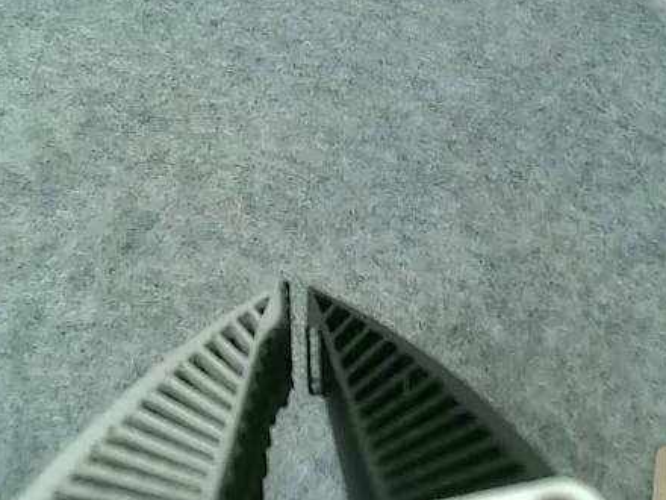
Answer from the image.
- Say the depth of the surface at <494, 140>.
- 9.8 inches.
- Where along the depth axis is the surface at <156, 321>, counting from the camera?
- 8.1 inches.
- Checking: how far is the surface at <566, 155> from my camera right now?
- 9.9 inches.
- What's the distance to the surface at <65, 126> from the camera position?
- 9.0 inches.
- Estimate the real-world distance between the surface at <494, 140> and the surface at <566, 155>.
- 1.1 inches.
- The surface at <639, 34> is how far from the camera?
- 10.9 inches.
